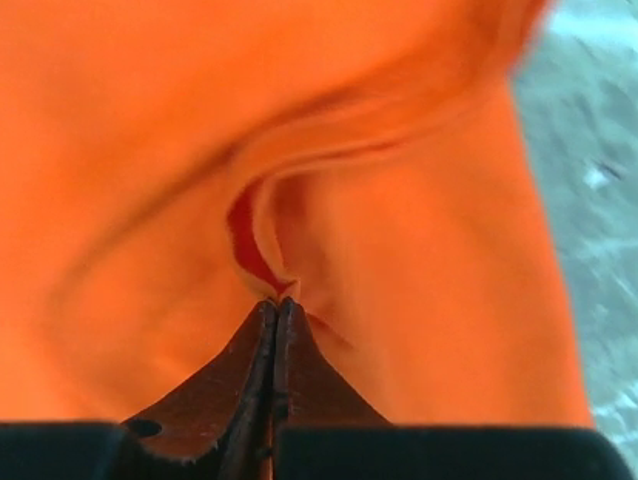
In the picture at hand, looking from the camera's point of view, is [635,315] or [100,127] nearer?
[100,127]

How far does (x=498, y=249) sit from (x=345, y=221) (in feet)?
0.164

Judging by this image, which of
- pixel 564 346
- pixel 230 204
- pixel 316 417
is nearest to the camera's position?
pixel 316 417

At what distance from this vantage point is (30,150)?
15.2cm

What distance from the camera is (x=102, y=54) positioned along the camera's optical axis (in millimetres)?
146

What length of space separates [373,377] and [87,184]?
10.7cm

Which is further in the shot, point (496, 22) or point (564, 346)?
point (564, 346)

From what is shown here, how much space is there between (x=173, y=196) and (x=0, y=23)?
0.192 ft

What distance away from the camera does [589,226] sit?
7.87 inches

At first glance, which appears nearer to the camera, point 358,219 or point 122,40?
point 122,40

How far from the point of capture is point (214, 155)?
0.162 meters

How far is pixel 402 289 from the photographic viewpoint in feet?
0.625

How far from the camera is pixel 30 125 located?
15.0cm

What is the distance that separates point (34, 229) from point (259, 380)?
9.6 centimetres

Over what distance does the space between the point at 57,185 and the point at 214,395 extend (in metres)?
0.094

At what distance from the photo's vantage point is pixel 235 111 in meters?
0.157

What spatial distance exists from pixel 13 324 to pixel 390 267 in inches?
4.38

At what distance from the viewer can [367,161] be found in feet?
0.559

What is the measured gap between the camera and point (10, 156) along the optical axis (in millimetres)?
152

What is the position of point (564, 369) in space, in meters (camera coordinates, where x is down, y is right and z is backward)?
(0.044, 0.084, -0.209)

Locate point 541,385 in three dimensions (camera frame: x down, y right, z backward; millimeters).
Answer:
(50, 77, -210)

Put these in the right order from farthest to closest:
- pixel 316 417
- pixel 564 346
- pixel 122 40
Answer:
pixel 564 346
pixel 122 40
pixel 316 417

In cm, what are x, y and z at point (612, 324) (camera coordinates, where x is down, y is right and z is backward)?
(3.0, 10.5, -21.8)
